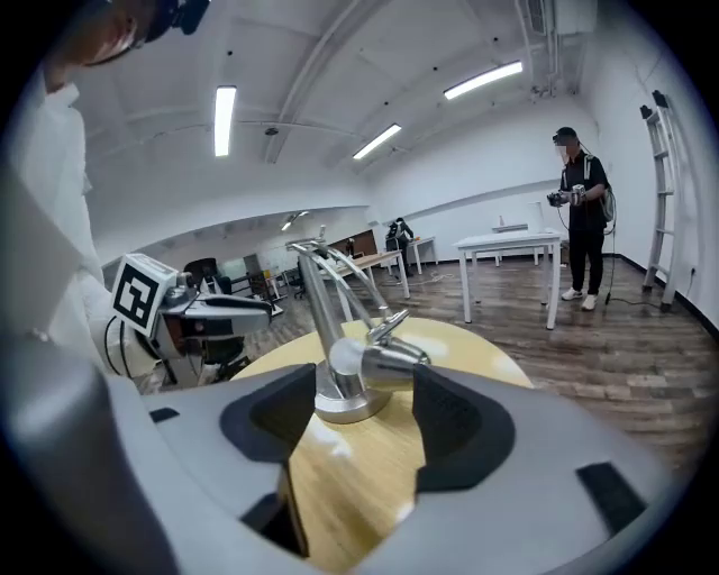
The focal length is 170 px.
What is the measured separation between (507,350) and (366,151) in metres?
3.93

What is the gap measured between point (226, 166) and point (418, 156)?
4.51 metres

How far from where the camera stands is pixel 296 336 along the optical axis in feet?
7.44

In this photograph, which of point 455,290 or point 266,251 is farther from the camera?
point 266,251

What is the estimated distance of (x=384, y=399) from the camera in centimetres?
21.4

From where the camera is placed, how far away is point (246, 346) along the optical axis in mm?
2229

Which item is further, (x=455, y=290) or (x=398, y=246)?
(x=398, y=246)

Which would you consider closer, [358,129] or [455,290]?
[455,290]

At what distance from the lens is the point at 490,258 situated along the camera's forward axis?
3277mm

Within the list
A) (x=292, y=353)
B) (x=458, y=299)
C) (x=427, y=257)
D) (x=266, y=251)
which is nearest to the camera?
(x=292, y=353)

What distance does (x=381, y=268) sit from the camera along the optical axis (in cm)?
588.4

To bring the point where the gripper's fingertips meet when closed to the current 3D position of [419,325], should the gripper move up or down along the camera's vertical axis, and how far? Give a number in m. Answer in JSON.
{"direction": "down", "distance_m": 0.056}

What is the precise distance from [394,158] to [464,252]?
166.79 inches

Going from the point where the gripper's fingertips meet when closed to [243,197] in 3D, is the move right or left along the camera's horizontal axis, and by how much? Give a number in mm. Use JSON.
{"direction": "left", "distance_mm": 2492}

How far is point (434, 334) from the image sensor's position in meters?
0.35

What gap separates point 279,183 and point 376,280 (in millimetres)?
3378

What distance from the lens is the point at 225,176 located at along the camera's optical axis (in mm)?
2660

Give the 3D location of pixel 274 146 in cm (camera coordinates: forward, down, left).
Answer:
(281.3, -289.7, 183.7)

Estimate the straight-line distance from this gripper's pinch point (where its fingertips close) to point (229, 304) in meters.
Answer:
0.19

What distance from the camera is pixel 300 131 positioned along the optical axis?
2.64 meters

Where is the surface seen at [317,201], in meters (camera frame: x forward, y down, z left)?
(4.044, -2.070, 1.114)

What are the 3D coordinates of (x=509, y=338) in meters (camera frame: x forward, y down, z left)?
(1.077, 0.459, -1.206)

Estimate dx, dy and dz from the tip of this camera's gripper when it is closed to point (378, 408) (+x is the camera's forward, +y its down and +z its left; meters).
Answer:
(0.099, 0.124, -0.031)

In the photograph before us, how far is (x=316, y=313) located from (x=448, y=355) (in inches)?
9.66

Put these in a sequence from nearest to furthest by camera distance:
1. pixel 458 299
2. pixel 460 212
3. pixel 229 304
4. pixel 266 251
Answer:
pixel 229 304
pixel 458 299
pixel 460 212
pixel 266 251

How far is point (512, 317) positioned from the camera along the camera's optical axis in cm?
130.2

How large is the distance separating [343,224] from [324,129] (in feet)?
13.42
